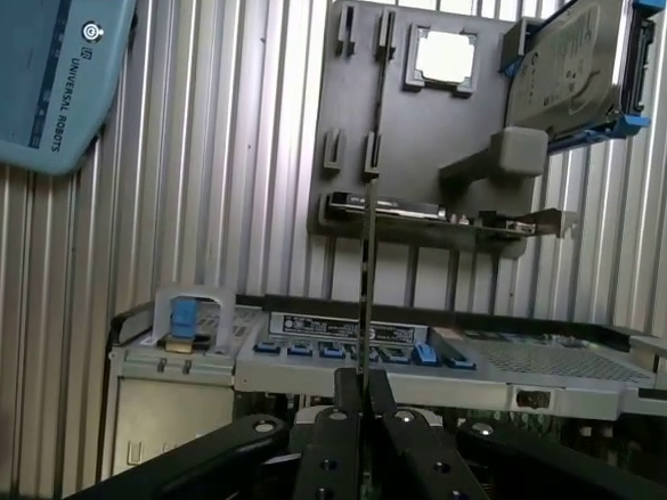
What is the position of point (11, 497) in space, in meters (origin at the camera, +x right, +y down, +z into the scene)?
(-0.304, 0.234, 0.412)

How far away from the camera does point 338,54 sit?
409 millimetres

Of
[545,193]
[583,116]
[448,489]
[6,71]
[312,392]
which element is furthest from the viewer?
[545,193]

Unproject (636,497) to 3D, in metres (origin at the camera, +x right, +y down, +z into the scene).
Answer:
(0.051, 0.042, 0.076)

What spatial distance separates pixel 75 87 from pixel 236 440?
0.37m

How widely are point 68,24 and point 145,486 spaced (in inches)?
15.90

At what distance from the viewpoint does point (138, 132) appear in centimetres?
40.6

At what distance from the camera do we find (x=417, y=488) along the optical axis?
79mm

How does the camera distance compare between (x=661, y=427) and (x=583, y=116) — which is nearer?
(x=583, y=116)

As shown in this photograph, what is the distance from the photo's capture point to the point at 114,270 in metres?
0.41

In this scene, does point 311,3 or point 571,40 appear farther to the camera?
point 311,3

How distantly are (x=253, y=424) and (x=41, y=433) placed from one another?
42.4cm

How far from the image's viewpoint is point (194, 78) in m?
0.41

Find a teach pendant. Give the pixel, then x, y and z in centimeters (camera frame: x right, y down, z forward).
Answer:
(38, 65), at (-24.4, -15.3, 36.2)

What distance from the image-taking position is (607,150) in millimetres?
437

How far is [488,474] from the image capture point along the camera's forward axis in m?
0.10

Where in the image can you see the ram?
(366, 281)

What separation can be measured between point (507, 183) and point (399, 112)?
12.2 cm

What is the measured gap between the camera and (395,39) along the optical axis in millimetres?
409
